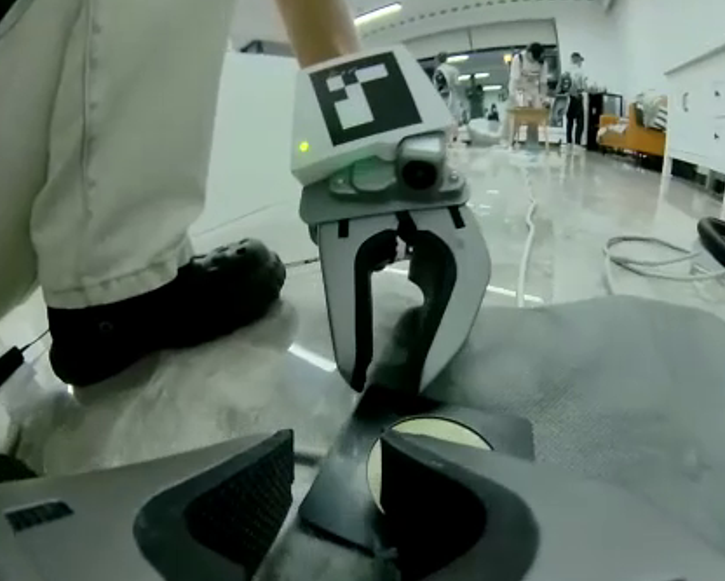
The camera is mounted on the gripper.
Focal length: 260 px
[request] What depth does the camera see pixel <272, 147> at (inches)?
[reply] Approximately 34.9 inches
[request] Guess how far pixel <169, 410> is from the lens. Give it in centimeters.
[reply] Approximately 16.8 centimeters
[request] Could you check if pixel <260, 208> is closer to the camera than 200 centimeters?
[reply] Yes
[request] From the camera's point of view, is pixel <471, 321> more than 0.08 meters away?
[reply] Yes
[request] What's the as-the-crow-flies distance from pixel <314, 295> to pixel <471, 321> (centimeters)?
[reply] Approximately 19.9 centimeters
